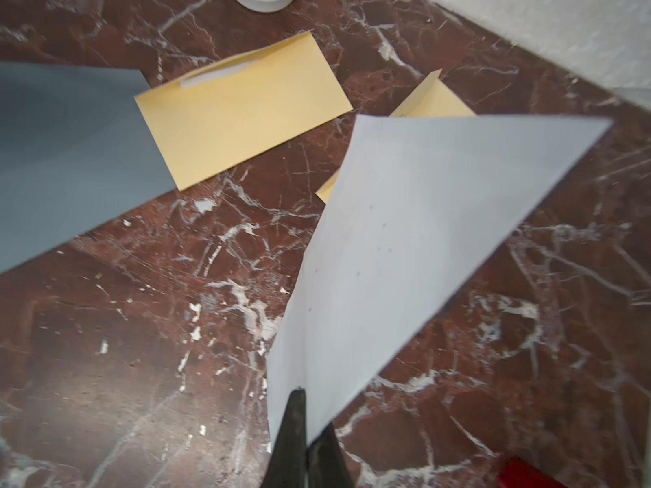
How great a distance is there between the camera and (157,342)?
252mm

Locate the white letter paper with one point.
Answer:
[408,253]

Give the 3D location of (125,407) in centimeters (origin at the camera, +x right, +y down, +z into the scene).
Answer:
(-18.6, 14.2, 23.8)

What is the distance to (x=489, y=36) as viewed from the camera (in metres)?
0.401

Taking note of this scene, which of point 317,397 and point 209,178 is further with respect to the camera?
point 209,178

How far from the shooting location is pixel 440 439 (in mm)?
294

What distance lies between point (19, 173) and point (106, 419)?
0.240 m

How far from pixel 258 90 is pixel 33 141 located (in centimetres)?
23.8

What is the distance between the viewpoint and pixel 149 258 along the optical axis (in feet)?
0.863

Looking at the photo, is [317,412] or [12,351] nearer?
[317,412]

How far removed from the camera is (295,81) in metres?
0.327

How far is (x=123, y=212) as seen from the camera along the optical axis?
0.264m

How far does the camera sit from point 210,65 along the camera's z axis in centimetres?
30.1

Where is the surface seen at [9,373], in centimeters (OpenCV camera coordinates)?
(-28.5, 10.9, 22.3)

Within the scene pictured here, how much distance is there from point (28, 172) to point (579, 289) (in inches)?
24.80

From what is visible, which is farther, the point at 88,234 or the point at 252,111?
the point at 252,111

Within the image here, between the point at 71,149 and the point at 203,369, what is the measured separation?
25.0 centimetres

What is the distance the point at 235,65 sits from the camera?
0.314m
